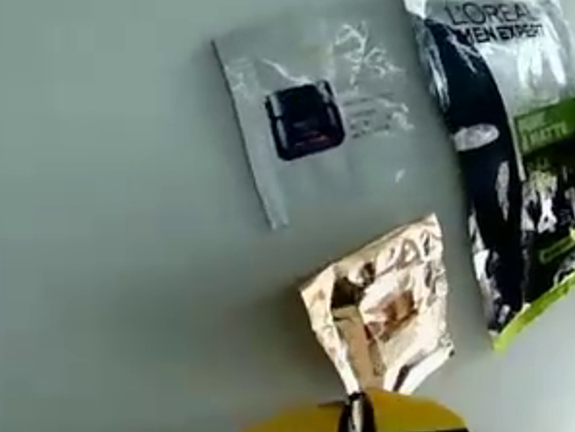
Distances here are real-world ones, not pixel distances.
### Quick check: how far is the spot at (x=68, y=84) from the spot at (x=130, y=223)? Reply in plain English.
It comes to 4.5 cm.

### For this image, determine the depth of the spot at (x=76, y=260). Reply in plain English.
Somewhere near 10.6 cm.

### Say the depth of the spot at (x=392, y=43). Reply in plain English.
Close to 13.4 cm.

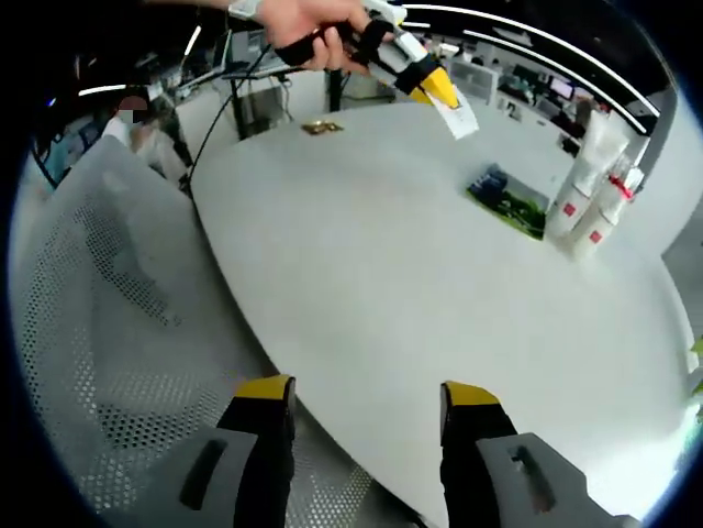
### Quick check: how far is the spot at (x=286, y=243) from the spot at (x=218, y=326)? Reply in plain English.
It comes to 9.2 cm.

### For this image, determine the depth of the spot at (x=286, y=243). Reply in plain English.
Somewhere near 19.5 cm.

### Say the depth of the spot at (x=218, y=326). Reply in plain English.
Close to 15.0 cm.

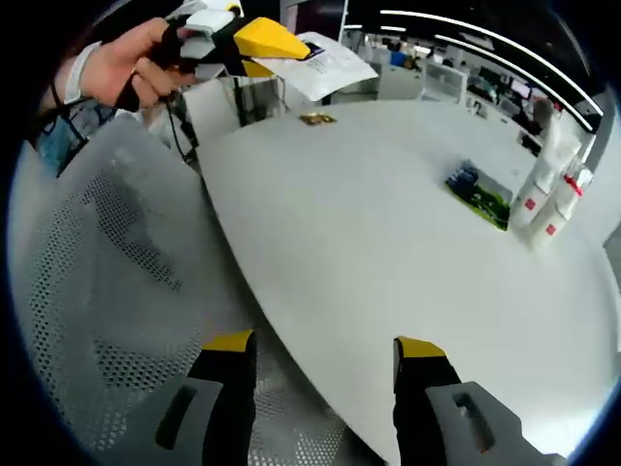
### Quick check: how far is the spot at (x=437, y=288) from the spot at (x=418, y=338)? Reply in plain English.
It comes to 5.0 cm.

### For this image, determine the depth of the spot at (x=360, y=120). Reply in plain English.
Somewhere near 37.1 cm.

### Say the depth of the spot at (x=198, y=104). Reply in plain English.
Close to 103.2 cm.

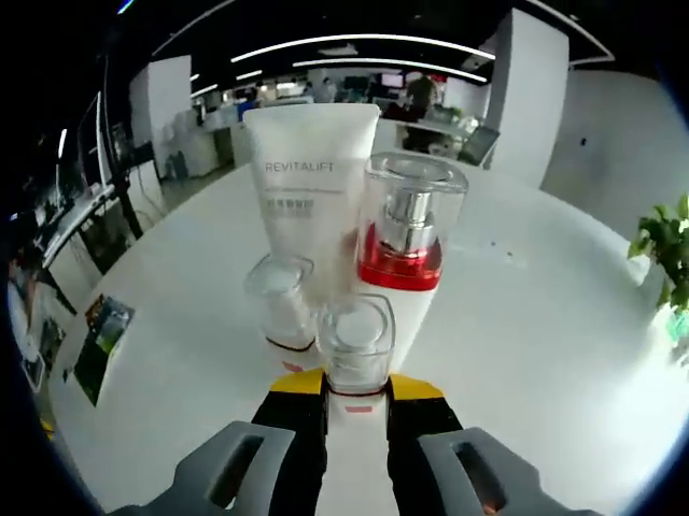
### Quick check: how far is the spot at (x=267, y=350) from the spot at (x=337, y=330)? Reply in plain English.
It comes to 14.4 cm.

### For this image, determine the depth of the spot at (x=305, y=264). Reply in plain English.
Somewhere near 10.3 cm.

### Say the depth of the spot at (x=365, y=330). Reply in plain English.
Close to 7.9 cm.

